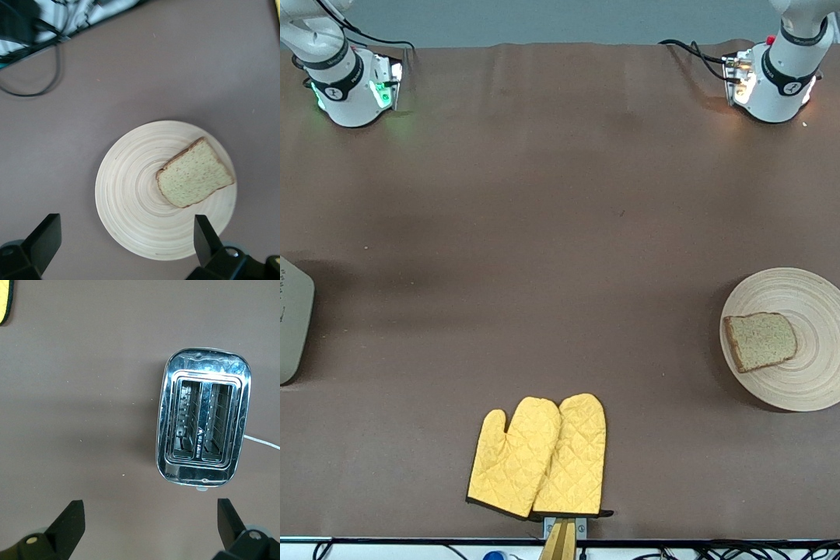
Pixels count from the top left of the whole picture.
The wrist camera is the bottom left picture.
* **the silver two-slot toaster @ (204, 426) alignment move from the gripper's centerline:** 8 cm right and 2 cm up
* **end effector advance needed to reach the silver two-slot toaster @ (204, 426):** 24 cm
